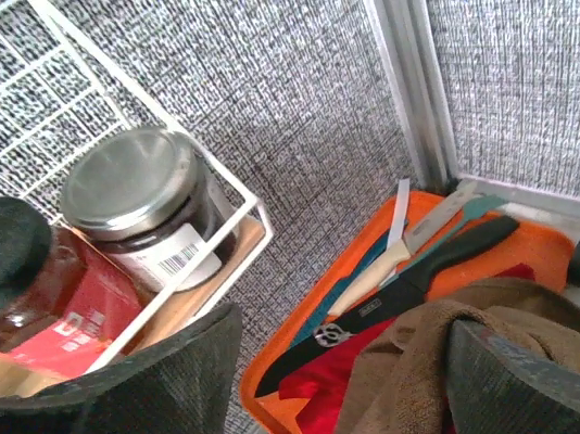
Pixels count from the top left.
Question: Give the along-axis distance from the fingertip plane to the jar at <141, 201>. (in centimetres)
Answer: The along-axis distance from the fingertips to the jar at <141, 201> works out to 6.0 cm.

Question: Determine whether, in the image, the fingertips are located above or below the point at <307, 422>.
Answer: In the image, the fingertips are above the point at <307, 422>.

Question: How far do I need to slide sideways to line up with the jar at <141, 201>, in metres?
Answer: The left-right offset of the jar at <141, 201> with respect to the end effector is 0.083 m to the left.

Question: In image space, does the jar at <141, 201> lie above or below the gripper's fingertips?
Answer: The jar at <141, 201> appears above the gripper's fingertips in the image.

